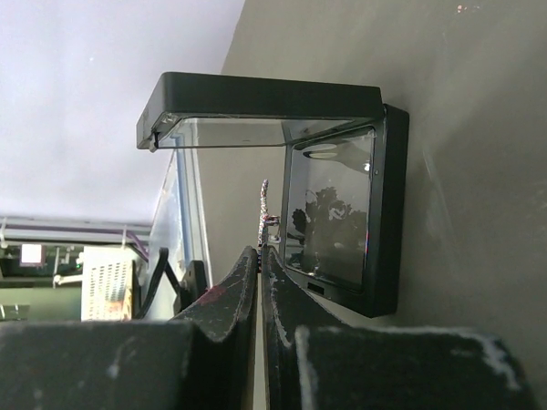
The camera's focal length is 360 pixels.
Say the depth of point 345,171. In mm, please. ~138 mm
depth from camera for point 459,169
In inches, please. ~3.9 in
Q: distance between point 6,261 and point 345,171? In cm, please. ~380.1 cm
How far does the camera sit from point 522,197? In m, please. ~0.084 m
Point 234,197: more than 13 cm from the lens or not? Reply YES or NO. YES
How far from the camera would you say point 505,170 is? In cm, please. ~8.8 cm
